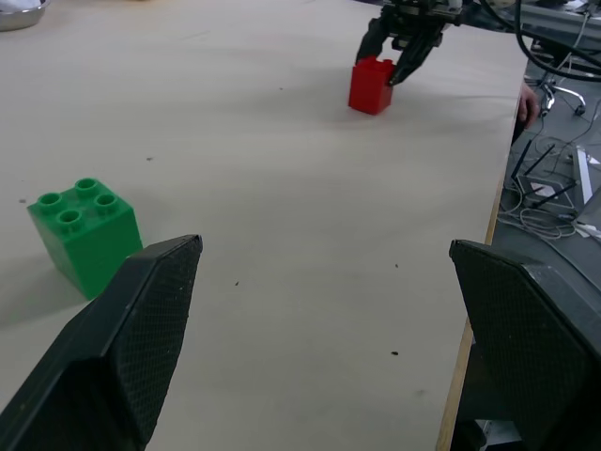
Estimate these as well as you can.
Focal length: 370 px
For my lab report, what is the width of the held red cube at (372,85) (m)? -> Approximately 0.037 metres.
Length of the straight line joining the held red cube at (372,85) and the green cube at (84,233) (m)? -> Approximately 0.272 metres.
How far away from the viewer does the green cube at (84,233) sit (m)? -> Approximately 0.150 metres.
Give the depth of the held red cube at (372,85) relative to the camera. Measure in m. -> Approximately 0.333 metres.
